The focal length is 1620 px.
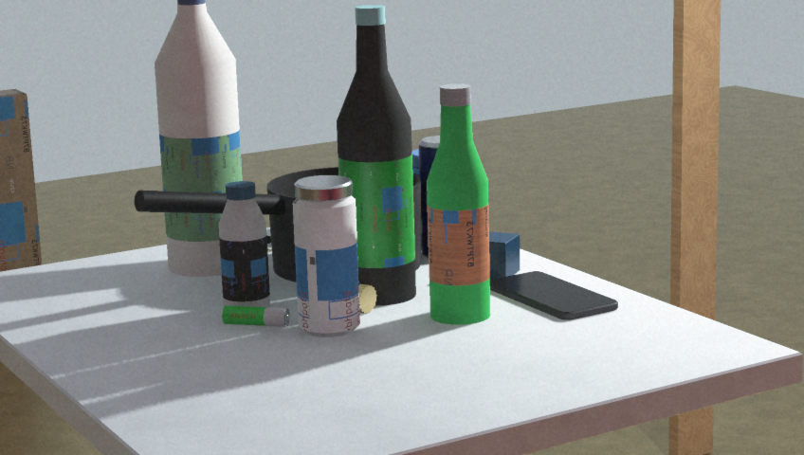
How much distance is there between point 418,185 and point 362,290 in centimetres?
19.1

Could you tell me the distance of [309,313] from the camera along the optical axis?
1552 millimetres

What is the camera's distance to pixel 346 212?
153.2 centimetres

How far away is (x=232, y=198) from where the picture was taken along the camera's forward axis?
161.5cm

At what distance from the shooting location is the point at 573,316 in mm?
1587

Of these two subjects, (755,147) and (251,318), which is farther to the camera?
(755,147)

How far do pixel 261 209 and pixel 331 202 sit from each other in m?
0.206

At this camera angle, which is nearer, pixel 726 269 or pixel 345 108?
pixel 345 108

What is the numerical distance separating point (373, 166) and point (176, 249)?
288 millimetres

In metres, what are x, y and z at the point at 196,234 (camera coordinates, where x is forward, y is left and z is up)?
(1.769, 0.225, -0.008)

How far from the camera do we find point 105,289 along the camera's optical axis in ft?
5.717

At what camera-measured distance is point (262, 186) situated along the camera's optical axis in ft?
19.895

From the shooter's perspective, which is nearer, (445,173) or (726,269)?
(445,173)

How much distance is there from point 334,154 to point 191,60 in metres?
4.867

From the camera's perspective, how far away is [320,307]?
5.072ft

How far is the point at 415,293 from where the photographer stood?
1685 mm

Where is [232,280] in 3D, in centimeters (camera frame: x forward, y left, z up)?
(162.7, 17.0, -5.3)
